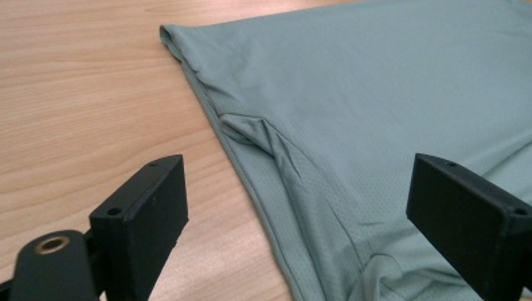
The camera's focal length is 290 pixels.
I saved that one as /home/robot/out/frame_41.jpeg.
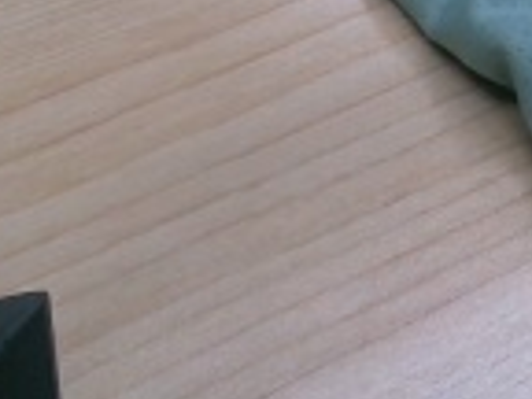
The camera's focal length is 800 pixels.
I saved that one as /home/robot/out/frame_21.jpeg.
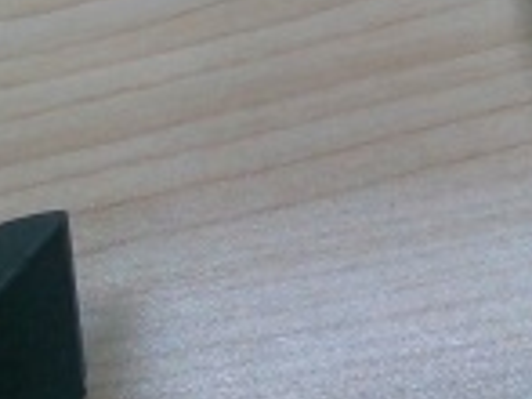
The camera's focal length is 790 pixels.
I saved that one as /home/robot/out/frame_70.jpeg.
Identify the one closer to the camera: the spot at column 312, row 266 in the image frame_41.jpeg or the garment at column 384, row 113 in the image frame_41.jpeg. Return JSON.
{"value": "spot at column 312, row 266 in the image frame_41.jpeg"}
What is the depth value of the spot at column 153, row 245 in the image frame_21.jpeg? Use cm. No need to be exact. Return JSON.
{"value_cm": 14}
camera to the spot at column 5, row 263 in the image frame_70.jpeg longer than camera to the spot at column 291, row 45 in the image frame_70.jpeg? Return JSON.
{"value": false}
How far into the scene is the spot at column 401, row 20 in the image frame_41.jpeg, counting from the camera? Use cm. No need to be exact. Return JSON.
{"value_cm": 35}
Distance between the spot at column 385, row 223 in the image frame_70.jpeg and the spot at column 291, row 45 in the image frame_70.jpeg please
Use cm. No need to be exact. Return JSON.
{"value_cm": 3}
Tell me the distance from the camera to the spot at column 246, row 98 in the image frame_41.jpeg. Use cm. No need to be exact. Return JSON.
{"value_cm": 23}
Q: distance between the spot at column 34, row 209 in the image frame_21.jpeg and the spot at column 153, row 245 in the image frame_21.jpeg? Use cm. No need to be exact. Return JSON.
{"value_cm": 2}
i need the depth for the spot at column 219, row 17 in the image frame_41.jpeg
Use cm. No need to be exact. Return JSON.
{"value_cm": 30}
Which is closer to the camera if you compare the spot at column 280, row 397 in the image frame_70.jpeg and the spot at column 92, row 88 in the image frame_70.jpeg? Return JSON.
{"value": "spot at column 280, row 397 in the image frame_70.jpeg"}
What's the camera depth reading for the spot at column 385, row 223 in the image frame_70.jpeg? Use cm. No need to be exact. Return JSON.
{"value_cm": 11}
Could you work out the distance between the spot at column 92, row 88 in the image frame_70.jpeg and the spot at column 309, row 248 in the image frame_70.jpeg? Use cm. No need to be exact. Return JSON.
{"value_cm": 4}
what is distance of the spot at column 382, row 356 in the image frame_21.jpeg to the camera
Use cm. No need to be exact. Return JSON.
{"value_cm": 12}
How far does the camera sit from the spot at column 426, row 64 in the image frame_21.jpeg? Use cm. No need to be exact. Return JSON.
{"value_cm": 16}
